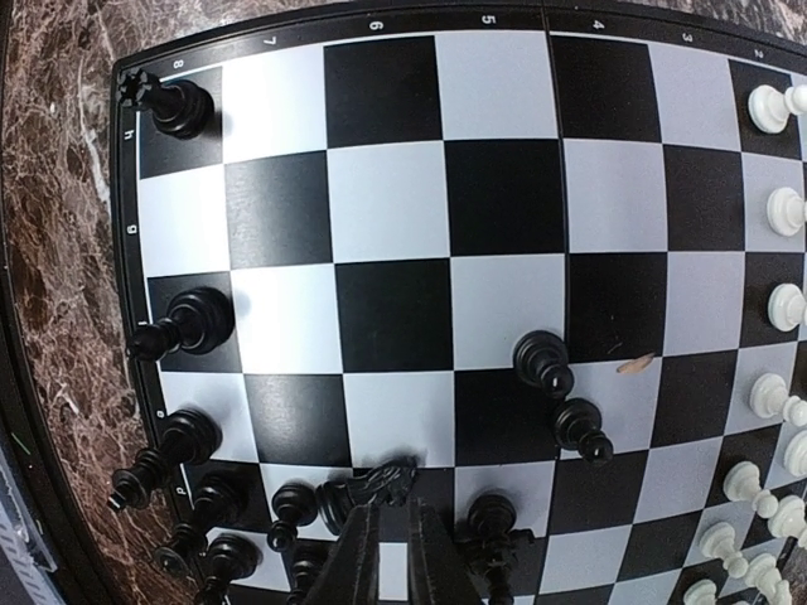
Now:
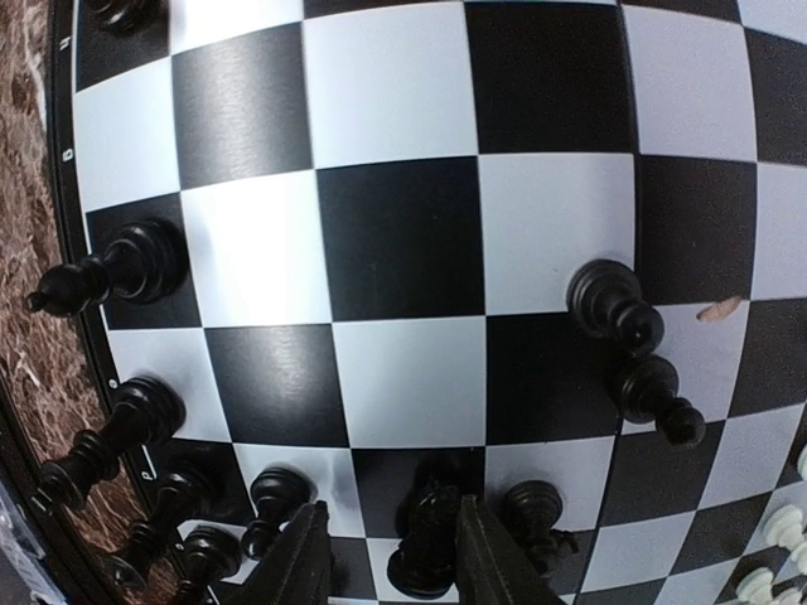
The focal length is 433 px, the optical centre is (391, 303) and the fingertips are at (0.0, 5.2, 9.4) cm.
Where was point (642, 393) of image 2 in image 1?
[569, 427]
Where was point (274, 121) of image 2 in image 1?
[305, 225]
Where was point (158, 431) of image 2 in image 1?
[201, 452]
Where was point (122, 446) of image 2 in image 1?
[175, 462]
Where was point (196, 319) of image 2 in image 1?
[237, 367]
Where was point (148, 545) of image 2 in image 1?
[191, 540]
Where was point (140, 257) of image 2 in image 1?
[200, 319]
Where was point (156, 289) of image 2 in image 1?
[210, 343]
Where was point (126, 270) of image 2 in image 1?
[190, 328]
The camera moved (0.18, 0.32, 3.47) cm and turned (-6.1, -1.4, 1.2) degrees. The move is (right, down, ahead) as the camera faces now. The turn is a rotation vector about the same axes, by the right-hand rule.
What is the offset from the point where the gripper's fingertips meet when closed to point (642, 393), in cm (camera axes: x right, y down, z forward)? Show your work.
Same point in image 1: (569, 427)
Lens distortion: too large to triangulate
Depth by eye ≈ 7.7 cm
Right of the camera ≈ 5.1 cm
Down from the camera ≈ 1.8 cm
Offset = (right, down, depth) − fingertips = (5.1, 1.8, 7.7) − (0.0, 5.2, 9.4) = (5.1, -3.4, -1.7) cm
Would the fingertips close on that exact spot? no
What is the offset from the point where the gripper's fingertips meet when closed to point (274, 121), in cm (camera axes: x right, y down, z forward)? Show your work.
Same point in image 1: (305, 225)
Lens distortion: too large to triangulate
Depth by eye ≈ 7.9 cm
Right of the camera ≈ -2.3 cm
Down from the camera ≈ -3.6 cm
Offset = (right, down, depth) − fingertips = (-2.3, -3.6, 7.9) − (0.0, 5.2, 9.4) = (-2.3, -8.8, -1.5) cm
Would the fingertips close on that exact spot? no
